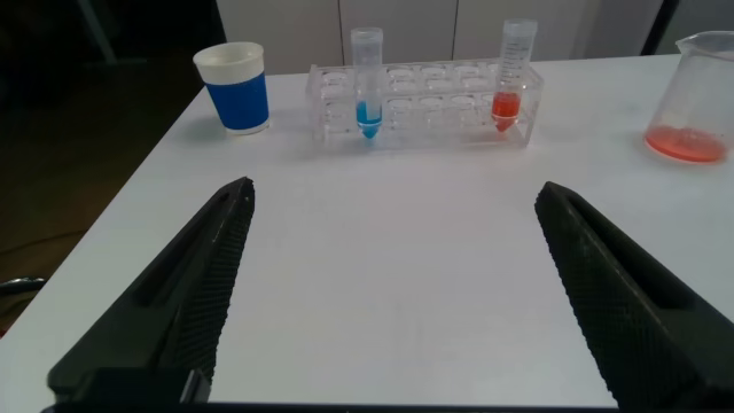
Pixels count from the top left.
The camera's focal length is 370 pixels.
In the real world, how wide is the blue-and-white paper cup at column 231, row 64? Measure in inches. ~2.5 in
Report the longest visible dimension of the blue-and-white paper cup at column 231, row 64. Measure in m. ~0.106 m
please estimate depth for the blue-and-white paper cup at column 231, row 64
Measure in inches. ~15.5 in
